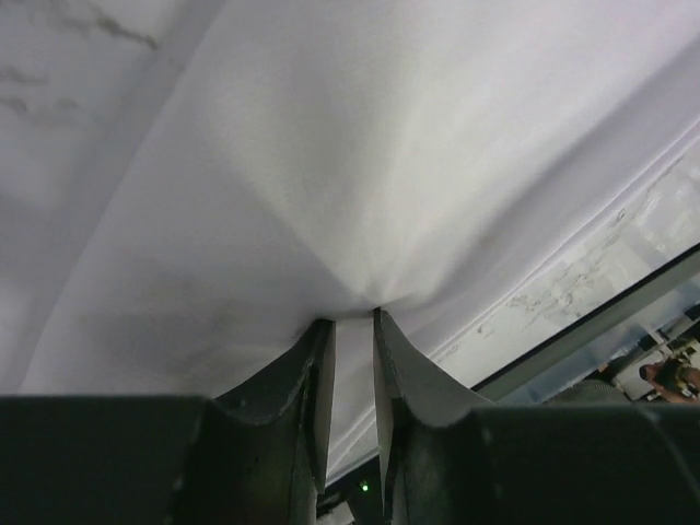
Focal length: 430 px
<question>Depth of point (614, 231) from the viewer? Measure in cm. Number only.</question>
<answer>24.5</answer>
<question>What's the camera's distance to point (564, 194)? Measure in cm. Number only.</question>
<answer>17.0</answer>
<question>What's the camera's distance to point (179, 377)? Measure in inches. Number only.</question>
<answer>5.4</answer>
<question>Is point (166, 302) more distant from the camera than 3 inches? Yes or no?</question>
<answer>yes</answer>
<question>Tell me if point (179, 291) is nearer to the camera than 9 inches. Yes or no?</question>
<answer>yes</answer>
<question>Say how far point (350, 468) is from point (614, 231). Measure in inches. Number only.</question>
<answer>13.0</answer>
